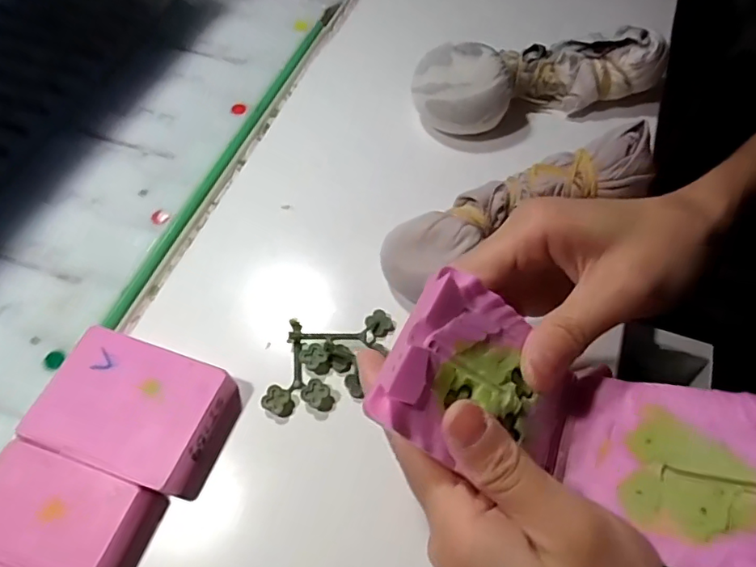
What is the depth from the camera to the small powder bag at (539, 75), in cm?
35.2
